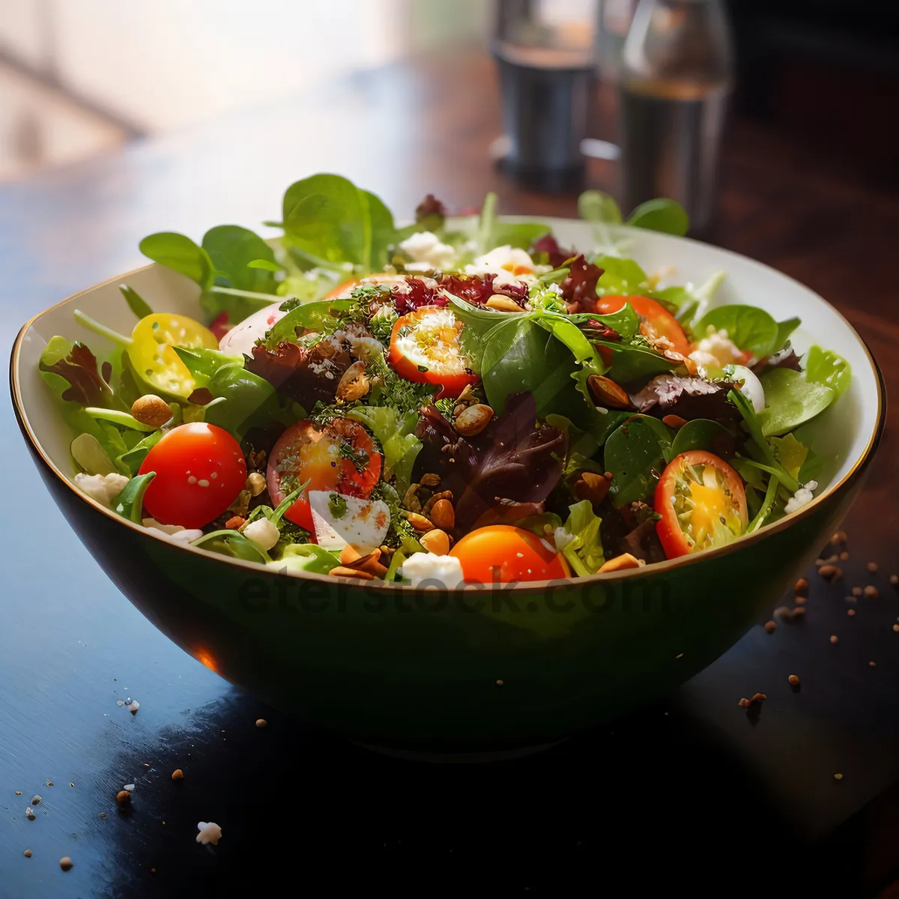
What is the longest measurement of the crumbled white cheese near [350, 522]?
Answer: 0.8 inches
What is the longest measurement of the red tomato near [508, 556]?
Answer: 1.2 inches
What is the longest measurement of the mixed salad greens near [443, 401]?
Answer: 8.8 inches
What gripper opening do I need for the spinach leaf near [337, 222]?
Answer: 1.2 inches
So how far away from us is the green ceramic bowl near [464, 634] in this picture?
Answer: 14.6 inches
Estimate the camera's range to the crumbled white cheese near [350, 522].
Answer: 16.7 inches
